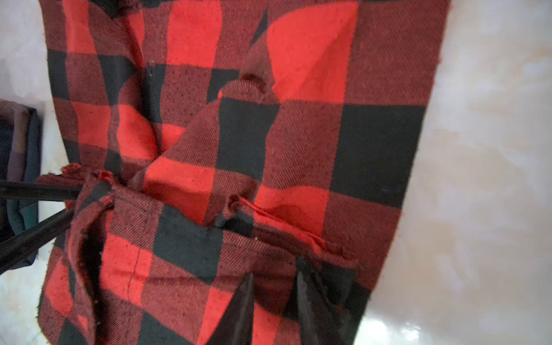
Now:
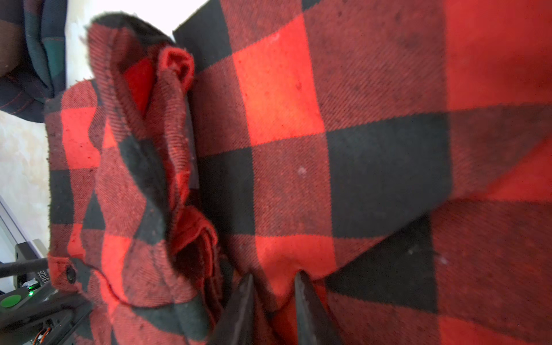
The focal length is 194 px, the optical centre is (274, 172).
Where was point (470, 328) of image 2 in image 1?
out of view
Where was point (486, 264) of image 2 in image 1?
out of view
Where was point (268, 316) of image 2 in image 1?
out of view
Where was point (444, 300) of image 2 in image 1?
out of view
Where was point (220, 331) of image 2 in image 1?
on the gripper
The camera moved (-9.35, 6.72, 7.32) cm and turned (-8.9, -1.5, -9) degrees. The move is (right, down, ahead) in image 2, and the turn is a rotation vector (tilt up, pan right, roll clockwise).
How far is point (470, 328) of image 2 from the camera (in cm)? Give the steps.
In image 1: out of view, so can't triangulate
Depth by eye ≈ 6.6 cm
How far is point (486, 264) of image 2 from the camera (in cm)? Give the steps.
In image 1: out of view, so can't triangulate
Depth by eye ≈ 6.3 cm
